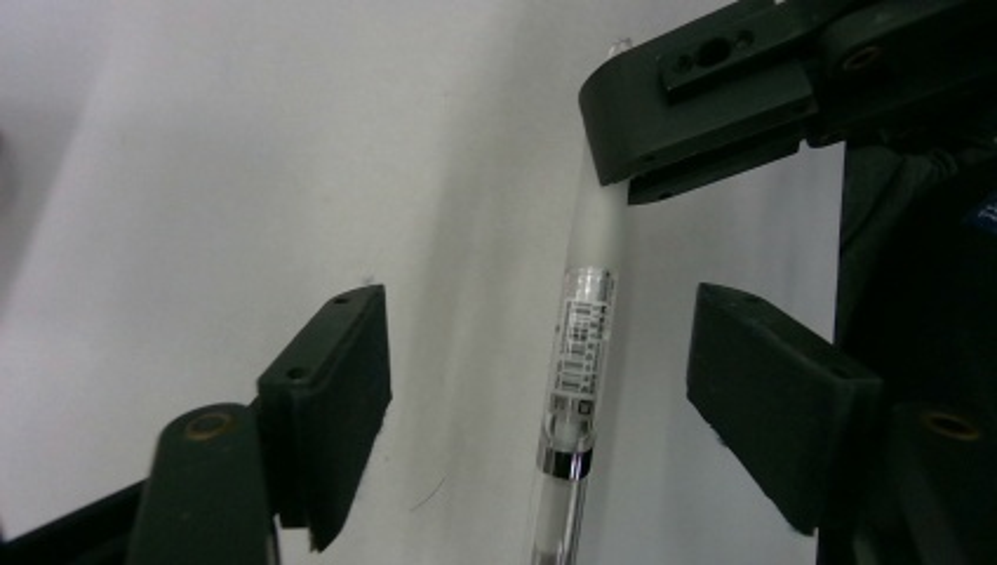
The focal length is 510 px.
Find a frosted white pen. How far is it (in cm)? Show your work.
Location: (586, 293)
Edges: (554, 354), (605, 362)
Apparent size = √((605 - 554)² + (362 - 354)²) = 52 px
True size ≈ 1.0 cm
Distance = focal length · true size / apparent size = 510 · 1.0 / 52 = 9.8 cm
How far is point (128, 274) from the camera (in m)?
0.173
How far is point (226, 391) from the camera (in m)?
0.166
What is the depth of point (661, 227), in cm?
18.3
